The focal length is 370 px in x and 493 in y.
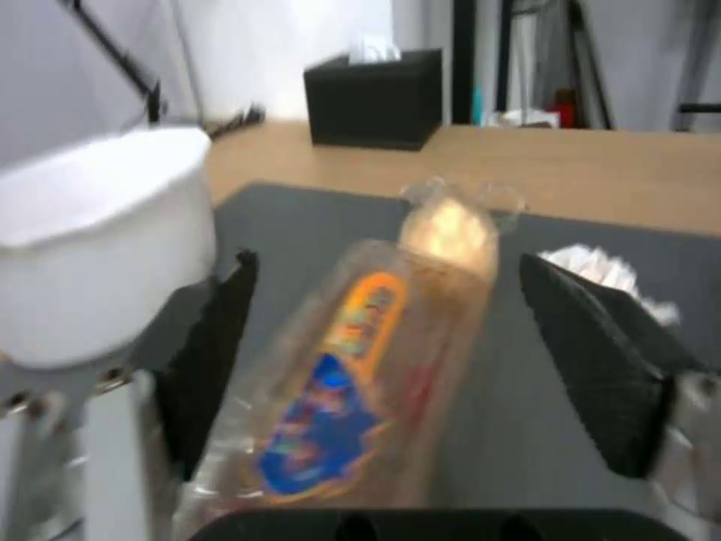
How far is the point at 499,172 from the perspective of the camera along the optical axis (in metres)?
0.451

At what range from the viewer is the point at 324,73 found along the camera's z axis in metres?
0.577

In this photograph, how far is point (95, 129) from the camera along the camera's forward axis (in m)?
1.060

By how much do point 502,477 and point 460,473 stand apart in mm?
22

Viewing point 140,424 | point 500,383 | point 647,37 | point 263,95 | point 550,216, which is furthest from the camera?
point 647,37

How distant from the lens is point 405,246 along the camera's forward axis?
301 mm

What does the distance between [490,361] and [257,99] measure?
29.12 inches

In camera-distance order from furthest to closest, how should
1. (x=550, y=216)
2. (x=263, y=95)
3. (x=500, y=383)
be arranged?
(x=263, y=95) → (x=550, y=216) → (x=500, y=383)

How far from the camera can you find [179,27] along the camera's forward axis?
82.9 centimetres

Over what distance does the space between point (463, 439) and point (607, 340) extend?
13.2 cm

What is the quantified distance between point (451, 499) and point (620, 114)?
2.893 m

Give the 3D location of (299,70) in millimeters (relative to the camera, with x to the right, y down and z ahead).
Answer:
(-125, -310, 742)

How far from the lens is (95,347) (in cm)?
28.6

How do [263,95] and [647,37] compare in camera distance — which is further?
[647,37]

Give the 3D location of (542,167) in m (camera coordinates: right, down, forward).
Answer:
(0.226, -0.098, 0.448)

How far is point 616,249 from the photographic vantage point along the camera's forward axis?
308mm

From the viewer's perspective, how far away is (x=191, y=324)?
8.9cm

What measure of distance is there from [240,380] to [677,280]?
33.0cm

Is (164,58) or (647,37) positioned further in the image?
(647,37)

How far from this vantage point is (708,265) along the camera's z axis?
0.914ft

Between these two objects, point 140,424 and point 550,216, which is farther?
point 550,216

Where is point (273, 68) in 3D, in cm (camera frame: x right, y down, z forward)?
(-18.5, -32.4, 76.6)

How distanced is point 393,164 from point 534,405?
35.4 cm
